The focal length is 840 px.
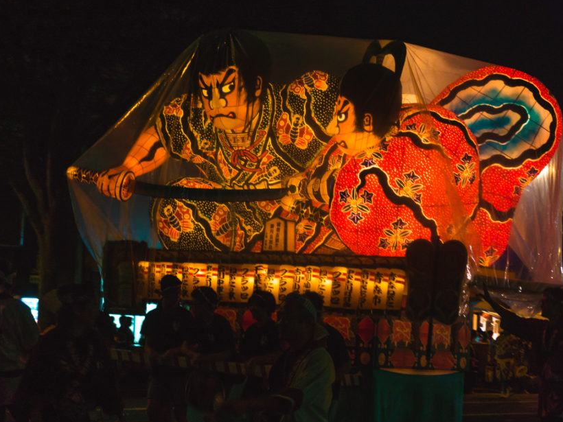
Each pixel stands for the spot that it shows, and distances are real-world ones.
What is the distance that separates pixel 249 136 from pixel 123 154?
4.93ft

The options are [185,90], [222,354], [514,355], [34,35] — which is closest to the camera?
[222,354]

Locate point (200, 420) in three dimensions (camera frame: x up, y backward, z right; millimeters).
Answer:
(-2031, -8212, -779)

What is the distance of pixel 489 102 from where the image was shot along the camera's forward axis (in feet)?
37.1

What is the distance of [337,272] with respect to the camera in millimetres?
10247

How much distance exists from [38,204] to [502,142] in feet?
45.5

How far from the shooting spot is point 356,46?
32.5ft

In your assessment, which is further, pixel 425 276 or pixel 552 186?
pixel 552 186

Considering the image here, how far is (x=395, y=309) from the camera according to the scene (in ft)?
33.4

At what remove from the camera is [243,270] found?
1063cm

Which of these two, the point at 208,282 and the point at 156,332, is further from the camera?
the point at 208,282

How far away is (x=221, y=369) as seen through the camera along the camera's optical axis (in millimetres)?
8232

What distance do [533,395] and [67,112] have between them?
13.9 meters

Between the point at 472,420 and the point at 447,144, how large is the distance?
6.78 metres

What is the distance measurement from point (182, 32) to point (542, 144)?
10.0 m

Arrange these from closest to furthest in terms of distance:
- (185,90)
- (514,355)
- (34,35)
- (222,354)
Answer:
(222,354) → (185,90) → (34,35) → (514,355)

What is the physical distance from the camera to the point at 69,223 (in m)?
28.4

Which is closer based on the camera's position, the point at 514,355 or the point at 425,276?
the point at 425,276

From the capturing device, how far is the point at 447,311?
344 inches

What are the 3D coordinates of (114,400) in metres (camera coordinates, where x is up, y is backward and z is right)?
(-1.27, -5.69, -1.12)

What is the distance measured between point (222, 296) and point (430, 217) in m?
2.97

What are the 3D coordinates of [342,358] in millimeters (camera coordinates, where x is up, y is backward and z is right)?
(-1204, -6893, 502)

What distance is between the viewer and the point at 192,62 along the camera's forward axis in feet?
32.3
